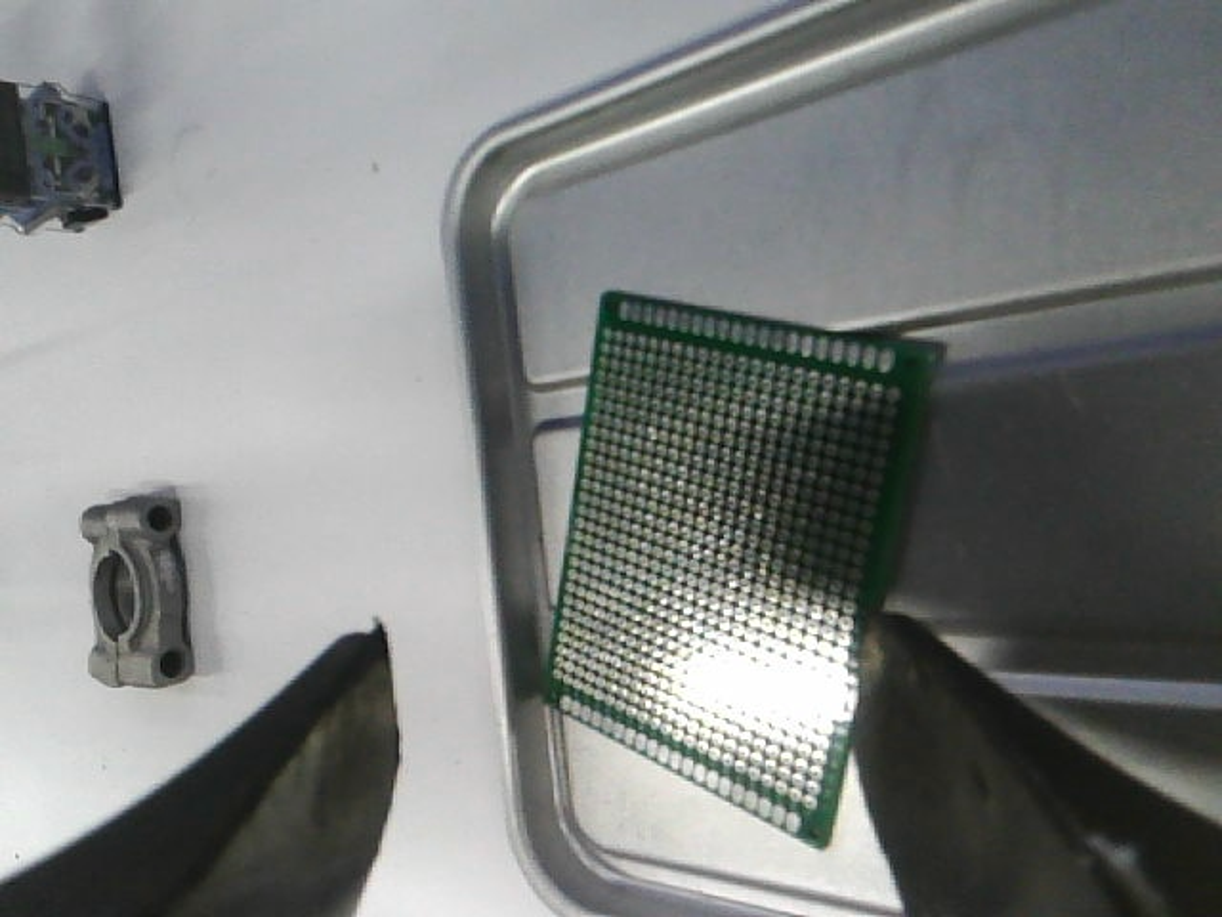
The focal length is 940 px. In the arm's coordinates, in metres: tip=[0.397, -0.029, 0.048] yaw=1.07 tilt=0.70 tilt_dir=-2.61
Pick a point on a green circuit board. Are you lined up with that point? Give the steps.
Green circuit board: at (749, 444)
Spot straight below the gripper: (783, 628)
Error right in the image ≈ -0.005 m
Error up in the image ≈ 0.029 m
Image right, in the arm's axes = (cos(yaw), sin(yaw)) = (cos(1.07), sin(1.07)) = (0.480, 0.877)
Image up, in the arm's axes = (-sin(yaw), cos(yaw)) = (-0.877, 0.480)
Move = error right × image right + error up × image up = -0.005 × (0.480, 0.877) + 0.029 × (-0.877, 0.480) = (-0.028, 0.010) m
Target = tip + move = (0.397, -0.029) + (-0.028, 0.010) = (0.369, -0.019) m
Length of the move = √((-0.028)² + 0.010²) = 0.030 m
Lined up (within 0.02 m)? 0.030 ≥ 0.02, so no
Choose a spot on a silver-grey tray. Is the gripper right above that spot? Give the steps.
Silver-grey tray: at (986, 176)
Spot straight below the gripper: (783, 628)
Error right in the image ≈ 0.032 m
Error up in the image ≈ 0.066 m
Image right, in the arm's axes = (cos(yaw), sin(yaw)) = (cos(1.07), sin(1.07)) = (0.480, 0.877)
Image up, in the arm's axes = (-sin(yaw), cos(yaw)) = (-0.877, 0.480)
Move = error right × image right + error up × image up = 0.032 × (0.480, 0.877) + 0.066 × (-0.877, 0.480) = (-0.043, 0.060) m
Target = tip + move = (0.397, -0.029) + (-0.043, 0.060) = (0.354, 0.031) m
Length of the move = √((-0.043)² + 0.060²) = 0.074 m
Lined up (within 0.02 m)? 0.074 ≥ 0.02, so no
